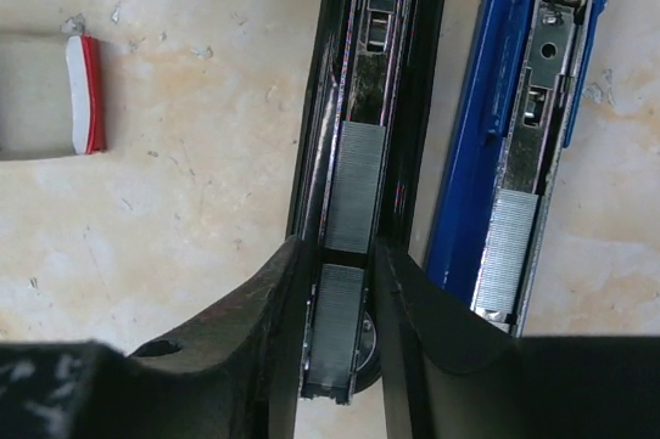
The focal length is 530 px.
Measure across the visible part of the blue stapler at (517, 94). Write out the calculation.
True size ≈ 3.4 cm
Edges: (466, 81), (576, 109)
Size in pixels = √((576 − 466)² + (109 − 81)²) = 114 px
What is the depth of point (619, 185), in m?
0.17
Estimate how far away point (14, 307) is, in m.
0.18
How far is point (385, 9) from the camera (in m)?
0.14
